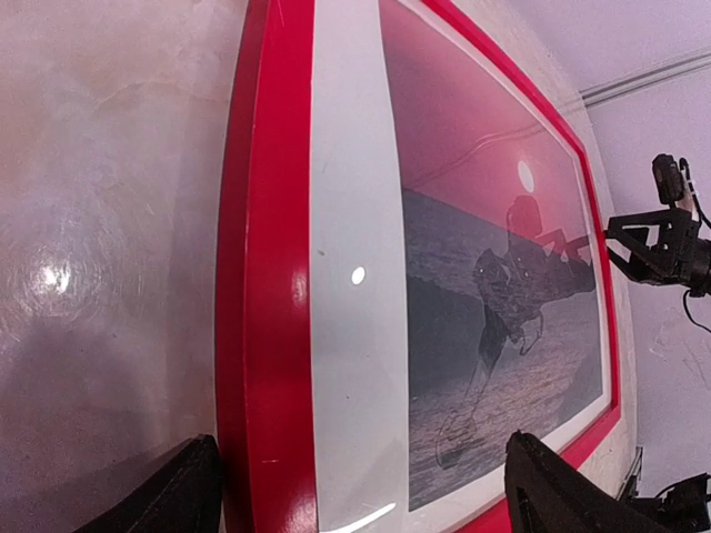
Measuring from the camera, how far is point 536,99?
1.060 feet

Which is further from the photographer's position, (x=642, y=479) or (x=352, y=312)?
(x=642, y=479)

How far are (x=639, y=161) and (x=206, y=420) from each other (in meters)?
0.85

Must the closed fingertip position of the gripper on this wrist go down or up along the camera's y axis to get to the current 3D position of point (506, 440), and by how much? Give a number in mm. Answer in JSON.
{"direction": "down", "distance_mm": 42}

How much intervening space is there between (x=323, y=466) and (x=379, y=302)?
0.06m

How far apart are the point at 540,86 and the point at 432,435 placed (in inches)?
17.30

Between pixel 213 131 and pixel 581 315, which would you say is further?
pixel 581 315

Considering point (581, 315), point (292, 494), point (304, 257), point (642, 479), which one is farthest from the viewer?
point (642, 479)

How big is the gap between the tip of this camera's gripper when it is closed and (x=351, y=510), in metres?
0.04

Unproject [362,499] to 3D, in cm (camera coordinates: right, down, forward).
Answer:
(0.2, 8.0, 12.0)

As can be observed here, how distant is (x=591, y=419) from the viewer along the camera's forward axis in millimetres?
287

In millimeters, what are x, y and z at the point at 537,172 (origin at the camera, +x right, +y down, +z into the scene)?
(145, -76, 287)

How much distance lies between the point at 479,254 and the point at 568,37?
58.6 cm

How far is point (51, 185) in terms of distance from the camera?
0.261 feet

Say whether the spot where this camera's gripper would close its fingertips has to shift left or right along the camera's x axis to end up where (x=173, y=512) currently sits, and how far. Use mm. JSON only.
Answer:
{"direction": "left", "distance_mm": 40}

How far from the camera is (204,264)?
4.23 inches

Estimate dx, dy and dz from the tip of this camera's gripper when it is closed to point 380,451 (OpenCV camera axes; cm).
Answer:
(0.7, 1.5, 3.6)

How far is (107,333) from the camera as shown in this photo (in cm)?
8.5

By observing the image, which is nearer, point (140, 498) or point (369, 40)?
point (140, 498)

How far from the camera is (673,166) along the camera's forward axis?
324 mm

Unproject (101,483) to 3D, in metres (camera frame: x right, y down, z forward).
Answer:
(-0.065, 0.055, 0.074)

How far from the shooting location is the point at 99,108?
9.0cm

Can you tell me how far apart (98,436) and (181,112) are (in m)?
0.10

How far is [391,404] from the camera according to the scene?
138 millimetres

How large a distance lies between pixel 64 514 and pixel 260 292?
82mm

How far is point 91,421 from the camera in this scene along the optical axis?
7.7cm

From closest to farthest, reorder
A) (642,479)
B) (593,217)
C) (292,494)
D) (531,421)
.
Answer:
1. (292,494)
2. (531,421)
3. (593,217)
4. (642,479)
